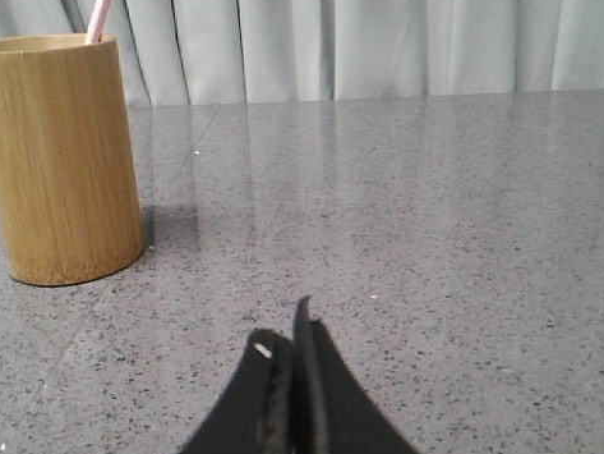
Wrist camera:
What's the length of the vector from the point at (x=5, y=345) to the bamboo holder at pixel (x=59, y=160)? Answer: The segment joining the point at (x=5, y=345) and the bamboo holder at pixel (x=59, y=160) has a length of 9.6 cm.
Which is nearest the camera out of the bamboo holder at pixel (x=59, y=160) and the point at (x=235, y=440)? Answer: Between the point at (x=235, y=440) and the bamboo holder at pixel (x=59, y=160), the nearer to the camera turns out to be the point at (x=235, y=440).
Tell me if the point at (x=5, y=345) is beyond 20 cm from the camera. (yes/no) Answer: Yes
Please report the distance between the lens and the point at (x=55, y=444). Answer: The depth of the point at (x=55, y=444) is 24.1 cm.
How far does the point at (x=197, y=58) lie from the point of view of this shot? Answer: The point at (x=197, y=58) has a depth from the camera of 74.6 cm.
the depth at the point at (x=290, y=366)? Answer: The camera is separated from the point at (x=290, y=366) by 9.7 cm.
